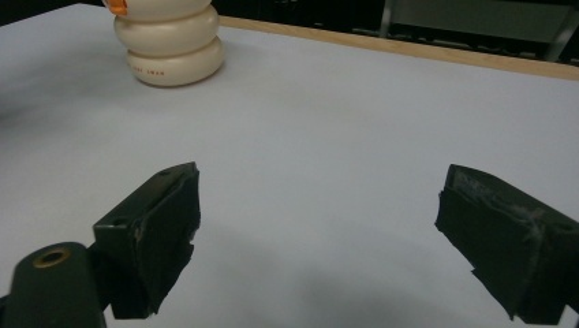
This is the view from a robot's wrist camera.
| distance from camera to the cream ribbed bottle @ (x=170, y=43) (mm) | 274 |
